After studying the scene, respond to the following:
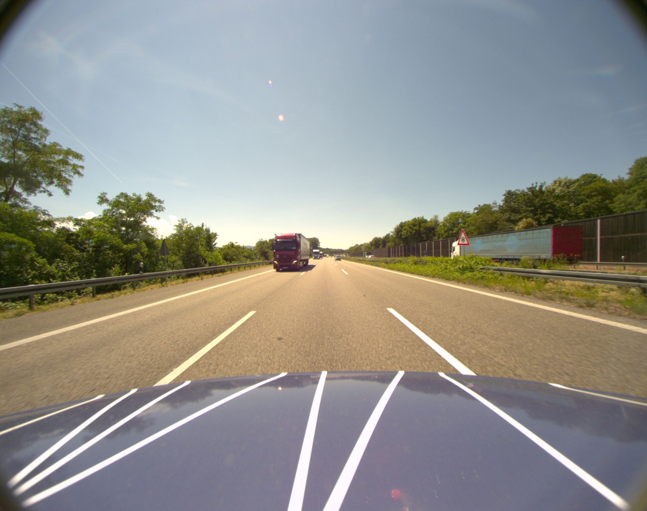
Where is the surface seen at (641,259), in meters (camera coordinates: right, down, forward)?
(28.21, 0.13, 20.21)

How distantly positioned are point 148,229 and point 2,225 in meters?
7.78

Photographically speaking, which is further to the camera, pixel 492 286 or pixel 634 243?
pixel 634 243

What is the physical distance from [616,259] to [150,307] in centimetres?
3731

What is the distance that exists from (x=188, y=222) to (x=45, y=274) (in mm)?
11933

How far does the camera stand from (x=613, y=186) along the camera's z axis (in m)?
40.6

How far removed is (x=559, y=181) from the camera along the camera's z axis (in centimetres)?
4600

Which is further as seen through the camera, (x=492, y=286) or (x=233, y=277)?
(x=233, y=277)

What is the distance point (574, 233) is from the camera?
18382 mm

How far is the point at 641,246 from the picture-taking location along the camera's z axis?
20267mm

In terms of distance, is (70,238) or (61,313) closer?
(61,313)

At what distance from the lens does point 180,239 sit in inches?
796

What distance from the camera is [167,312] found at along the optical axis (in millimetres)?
7088

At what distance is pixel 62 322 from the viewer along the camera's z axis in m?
6.33

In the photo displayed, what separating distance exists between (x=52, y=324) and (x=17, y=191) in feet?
50.2

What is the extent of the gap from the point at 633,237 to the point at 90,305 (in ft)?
129

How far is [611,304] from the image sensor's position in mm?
6156

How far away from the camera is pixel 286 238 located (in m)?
22.9

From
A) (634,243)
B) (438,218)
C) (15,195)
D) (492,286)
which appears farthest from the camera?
(438,218)

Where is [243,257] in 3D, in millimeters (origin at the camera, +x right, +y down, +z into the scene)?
(-13468, -115, 37778)

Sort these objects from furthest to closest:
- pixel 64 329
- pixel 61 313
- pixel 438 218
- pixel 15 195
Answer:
pixel 438 218
pixel 15 195
pixel 61 313
pixel 64 329

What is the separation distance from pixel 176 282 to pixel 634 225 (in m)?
38.7

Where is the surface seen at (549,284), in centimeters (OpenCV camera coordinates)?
(849, 100, 859)
